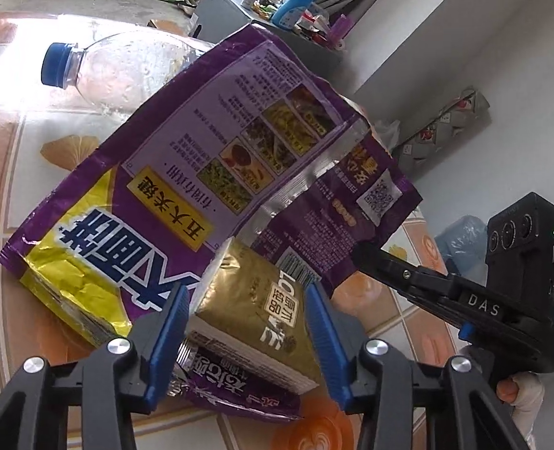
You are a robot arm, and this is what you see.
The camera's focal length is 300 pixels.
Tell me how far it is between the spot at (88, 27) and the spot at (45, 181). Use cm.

approx 21.7 cm

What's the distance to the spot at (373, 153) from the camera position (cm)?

The camera is 19.1 cm from the spot at (373, 153).

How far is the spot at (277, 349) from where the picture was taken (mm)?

Estimated at 128 mm.

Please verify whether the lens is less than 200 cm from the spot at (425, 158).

yes

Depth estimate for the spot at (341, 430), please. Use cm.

Estimated at 15.9 cm.

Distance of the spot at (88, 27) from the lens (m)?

Roughly 0.216 m.

